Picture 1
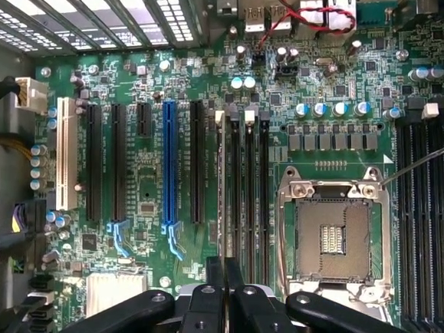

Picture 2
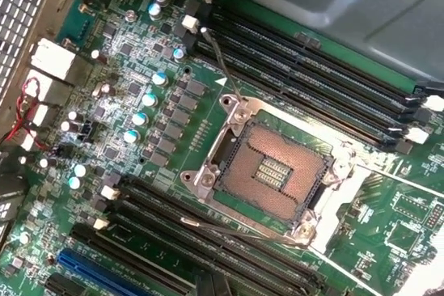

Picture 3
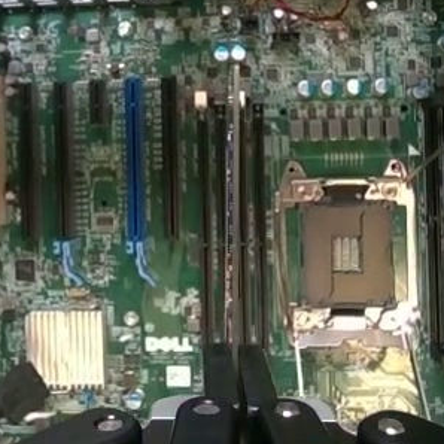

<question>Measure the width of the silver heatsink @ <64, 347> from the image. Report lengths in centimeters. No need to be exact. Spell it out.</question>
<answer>Four centimetres</answer>
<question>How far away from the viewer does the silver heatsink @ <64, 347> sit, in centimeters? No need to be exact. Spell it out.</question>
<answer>Thirty-three centimetres</answer>
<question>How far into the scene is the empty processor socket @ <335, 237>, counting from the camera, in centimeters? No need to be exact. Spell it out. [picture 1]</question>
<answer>Twenty-one centimetres</answer>
